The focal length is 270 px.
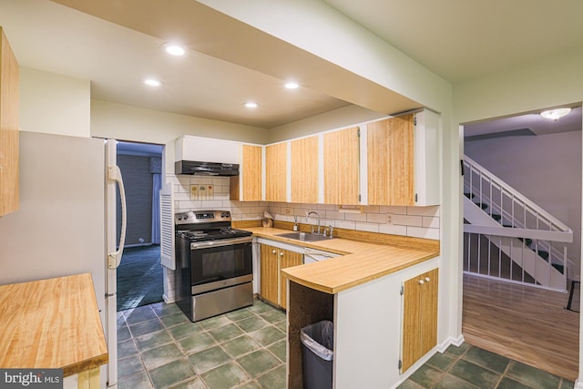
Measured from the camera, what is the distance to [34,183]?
5.24 ft

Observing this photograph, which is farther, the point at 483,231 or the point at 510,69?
the point at 483,231

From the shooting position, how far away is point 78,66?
2.18 metres

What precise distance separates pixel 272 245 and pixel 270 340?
1.07 m

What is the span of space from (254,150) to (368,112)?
5.37ft

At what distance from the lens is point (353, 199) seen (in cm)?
274

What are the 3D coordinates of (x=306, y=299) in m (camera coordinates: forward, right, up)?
(1.92, 0.11, -0.74)

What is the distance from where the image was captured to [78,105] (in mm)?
2416

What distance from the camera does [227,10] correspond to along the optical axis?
1.07 meters

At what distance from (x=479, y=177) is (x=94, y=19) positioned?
20.0ft

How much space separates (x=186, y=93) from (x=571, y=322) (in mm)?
4783

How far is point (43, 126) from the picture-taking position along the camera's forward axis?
89.7 inches

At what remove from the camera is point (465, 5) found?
58.2 inches

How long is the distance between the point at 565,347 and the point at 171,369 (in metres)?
3.47

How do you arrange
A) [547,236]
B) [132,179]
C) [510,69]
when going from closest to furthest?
1. [510,69]
2. [547,236]
3. [132,179]

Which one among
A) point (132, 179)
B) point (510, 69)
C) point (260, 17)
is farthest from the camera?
point (132, 179)

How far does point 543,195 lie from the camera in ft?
16.1

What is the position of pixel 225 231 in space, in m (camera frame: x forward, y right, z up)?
(3.59, -0.87, -0.49)

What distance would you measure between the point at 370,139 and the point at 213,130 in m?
2.28

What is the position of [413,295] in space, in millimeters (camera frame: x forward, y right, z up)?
(2094, 933, -776)

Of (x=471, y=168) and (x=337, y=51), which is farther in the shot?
(x=471, y=168)

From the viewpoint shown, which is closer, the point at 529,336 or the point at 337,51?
the point at 337,51

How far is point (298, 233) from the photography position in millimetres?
3650
